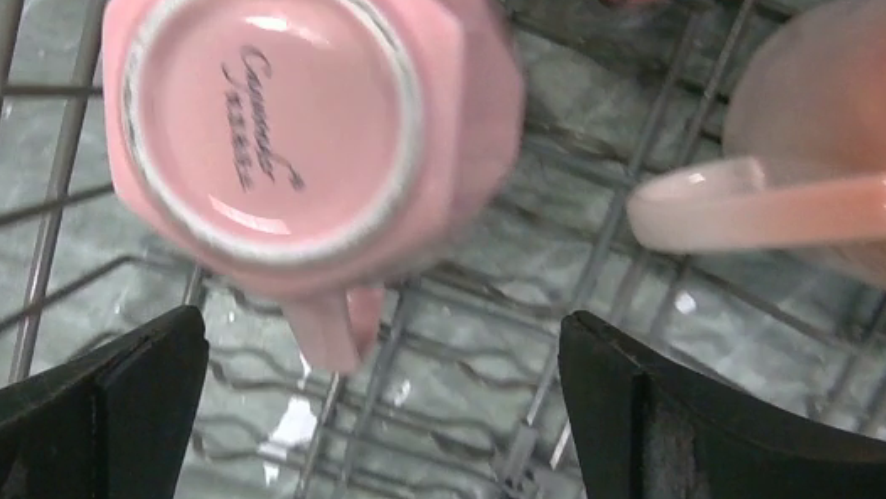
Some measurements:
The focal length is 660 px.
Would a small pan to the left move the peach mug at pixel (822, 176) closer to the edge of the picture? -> Yes.
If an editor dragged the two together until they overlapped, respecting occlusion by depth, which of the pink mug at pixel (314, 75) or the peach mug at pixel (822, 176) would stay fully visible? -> The pink mug.
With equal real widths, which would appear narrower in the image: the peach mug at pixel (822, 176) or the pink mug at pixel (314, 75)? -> The peach mug.
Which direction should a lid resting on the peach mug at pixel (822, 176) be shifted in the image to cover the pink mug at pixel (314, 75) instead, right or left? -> Left.
